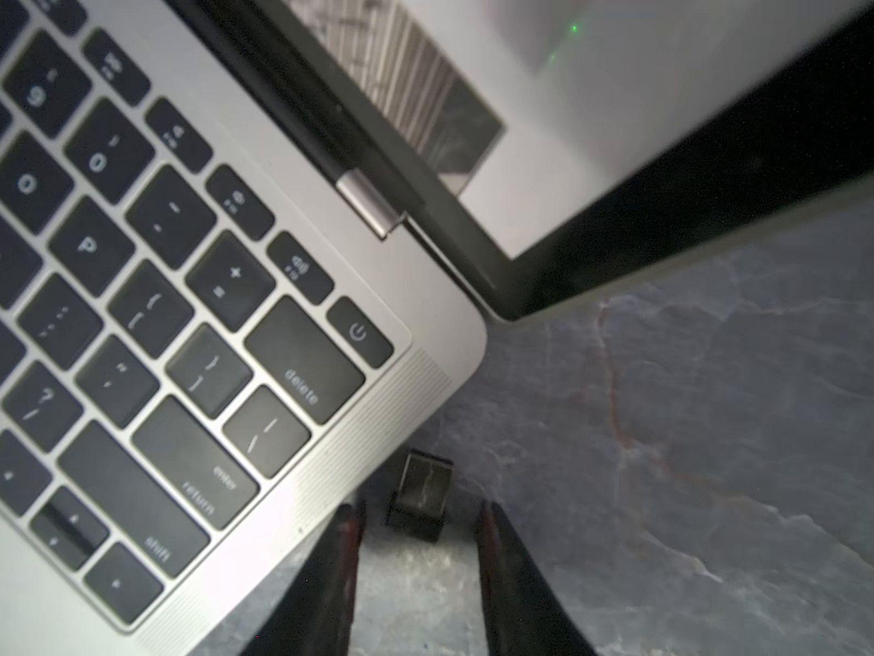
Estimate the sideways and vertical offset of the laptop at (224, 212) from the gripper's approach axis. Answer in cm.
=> Left by 4.4 centimetres / up by 7.1 centimetres
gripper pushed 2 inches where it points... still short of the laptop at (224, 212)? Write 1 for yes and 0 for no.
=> 0
